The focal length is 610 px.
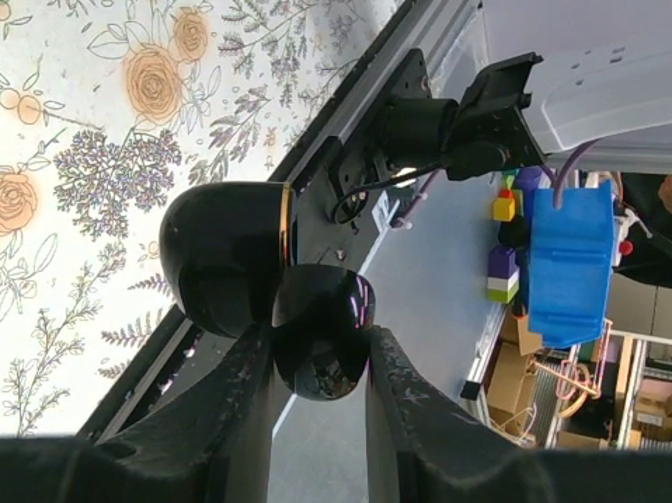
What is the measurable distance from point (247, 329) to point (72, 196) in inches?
7.75

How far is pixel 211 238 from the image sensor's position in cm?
14.3

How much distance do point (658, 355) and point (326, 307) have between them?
14.405ft

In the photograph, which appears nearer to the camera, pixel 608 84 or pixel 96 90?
pixel 96 90

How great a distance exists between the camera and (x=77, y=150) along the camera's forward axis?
294mm

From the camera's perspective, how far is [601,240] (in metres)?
0.876

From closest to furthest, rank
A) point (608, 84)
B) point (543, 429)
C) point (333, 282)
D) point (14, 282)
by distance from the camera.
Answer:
1. point (333, 282)
2. point (14, 282)
3. point (608, 84)
4. point (543, 429)

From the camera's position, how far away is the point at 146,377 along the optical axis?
0.351 m

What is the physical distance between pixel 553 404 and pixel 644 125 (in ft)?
12.269

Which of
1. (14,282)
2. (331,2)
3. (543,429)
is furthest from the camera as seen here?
(543,429)

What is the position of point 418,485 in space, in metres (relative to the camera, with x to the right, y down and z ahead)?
(0.009, 0.024, 0.062)

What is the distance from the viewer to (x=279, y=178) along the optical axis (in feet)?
1.456

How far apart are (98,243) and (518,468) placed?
30.4cm

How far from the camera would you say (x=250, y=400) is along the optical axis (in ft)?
0.314

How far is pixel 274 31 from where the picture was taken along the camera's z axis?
1.367ft

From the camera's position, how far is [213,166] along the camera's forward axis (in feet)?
1.244

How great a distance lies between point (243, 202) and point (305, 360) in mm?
40

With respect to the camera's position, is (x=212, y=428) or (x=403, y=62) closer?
(x=212, y=428)

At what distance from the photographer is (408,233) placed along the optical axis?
64.9 centimetres

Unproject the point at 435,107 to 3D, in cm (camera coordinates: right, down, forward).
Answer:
(8.6, -12.5, 52.5)

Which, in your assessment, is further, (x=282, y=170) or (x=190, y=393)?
(x=282, y=170)

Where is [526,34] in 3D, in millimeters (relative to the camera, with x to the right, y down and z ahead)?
(245, -279, 781)

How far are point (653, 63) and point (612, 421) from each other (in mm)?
3879
